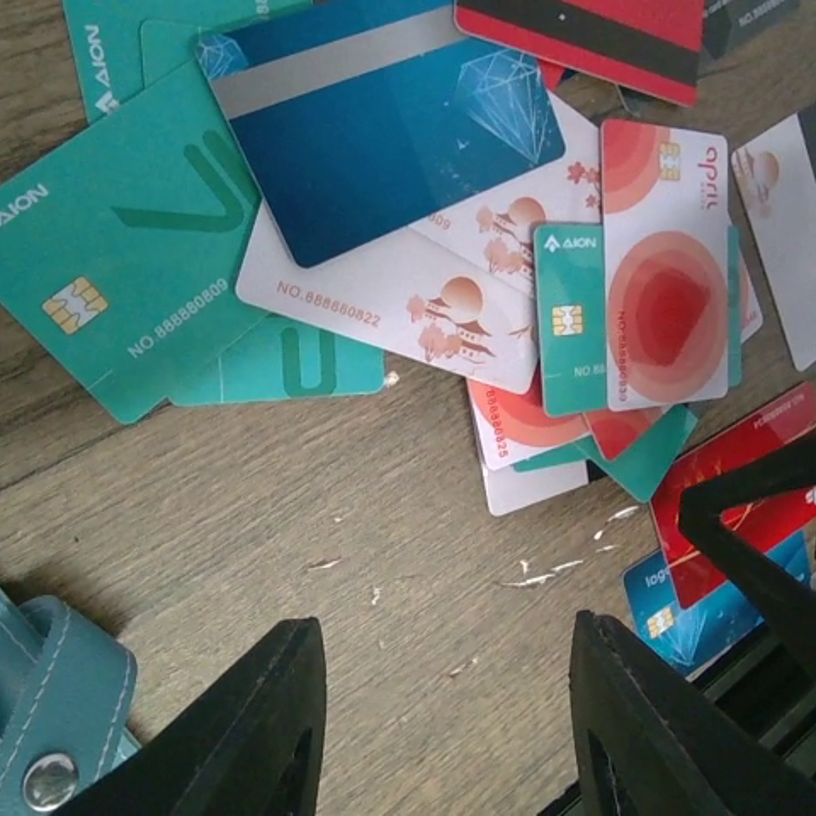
(1) If the lens is focused on the red card near (x=765, y=522), should I tell the photographer to turn the focus nearer or farther to sharpen the blue card near (x=373, y=118)?
(A) farther (B) nearer
Solution: (B) nearer
(2) If a robot misplaced the red card near (x=765, y=522) onto the blue card near (x=373, y=118)'s location, which direction in the image fixes it, left or right?
(A) left (B) right
Solution: (B) right
(3) Treating the picture as a map oriented with north at the top, which is further south: the white card near (x=402, y=296) or the red card near (x=765, y=522)?
(A) the red card (B) the white card
Solution: (A) the red card
(4) In a nearest-first ordering of the red card near (x=765, y=522) and the blue card near (x=373, y=118) by distance from the camera, would placing the blue card near (x=373, y=118) second be wrong or correct?
(A) correct (B) wrong
Solution: (B) wrong
(5) If something is placed just left of the red card near (x=765, y=522) in the picture, is it on the side of the red card near (x=765, y=522) that faces the white card near (x=402, y=296)?
(A) no (B) yes
Solution: (B) yes
